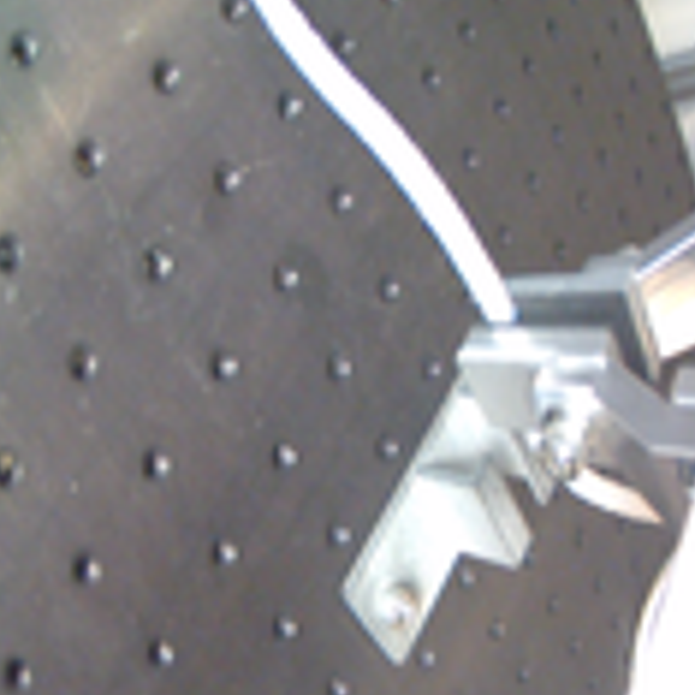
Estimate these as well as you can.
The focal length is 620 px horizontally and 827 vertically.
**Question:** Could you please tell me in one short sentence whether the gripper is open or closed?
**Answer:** It's hard to tell from this view whether the gripper is open or closed.

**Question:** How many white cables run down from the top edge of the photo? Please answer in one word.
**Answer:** One

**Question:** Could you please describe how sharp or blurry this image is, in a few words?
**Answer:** Rather blurry and low-resolution.

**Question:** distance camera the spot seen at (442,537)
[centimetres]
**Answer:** Estimated at 18.9 centimetres.

